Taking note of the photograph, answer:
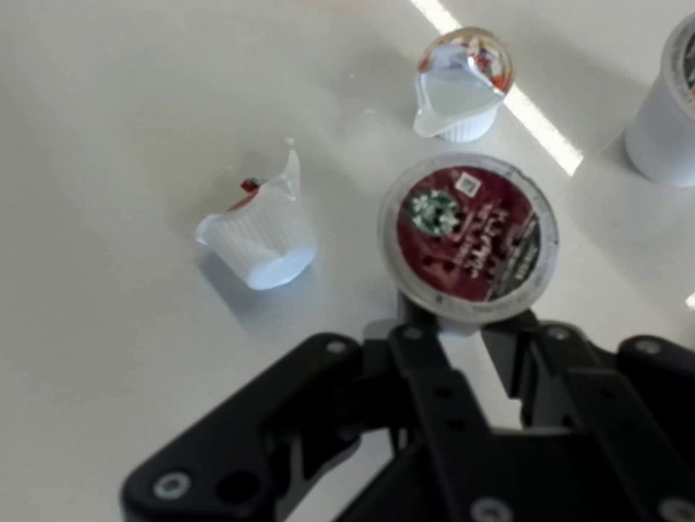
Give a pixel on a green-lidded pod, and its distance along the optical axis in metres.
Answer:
[685, 138], 0.168 metres

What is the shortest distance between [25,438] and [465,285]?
6.46 inches

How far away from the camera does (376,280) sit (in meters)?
0.197

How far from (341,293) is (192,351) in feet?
0.190

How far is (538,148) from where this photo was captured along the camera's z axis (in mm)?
207

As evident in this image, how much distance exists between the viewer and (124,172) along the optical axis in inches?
8.62

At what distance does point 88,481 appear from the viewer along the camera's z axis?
0.184 meters

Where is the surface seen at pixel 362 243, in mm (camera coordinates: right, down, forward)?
(6, -6, 202)

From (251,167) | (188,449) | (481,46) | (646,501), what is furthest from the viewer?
(251,167)

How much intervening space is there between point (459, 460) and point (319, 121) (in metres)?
0.168

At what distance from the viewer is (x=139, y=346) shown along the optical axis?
196 millimetres

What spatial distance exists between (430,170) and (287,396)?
0.075m

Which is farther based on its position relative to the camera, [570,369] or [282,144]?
[282,144]

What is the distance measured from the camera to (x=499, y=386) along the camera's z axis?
7.16 inches

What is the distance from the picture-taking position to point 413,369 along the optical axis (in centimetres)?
11.2

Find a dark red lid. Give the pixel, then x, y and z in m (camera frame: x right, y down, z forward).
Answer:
(468, 232), at (0.032, -0.008, 0.141)

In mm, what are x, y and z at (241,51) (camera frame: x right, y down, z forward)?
(-46, -92, 233)

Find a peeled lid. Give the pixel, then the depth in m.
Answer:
(465, 91), 0.179 m

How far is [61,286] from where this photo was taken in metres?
0.206

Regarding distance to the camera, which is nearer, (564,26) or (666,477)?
(666,477)
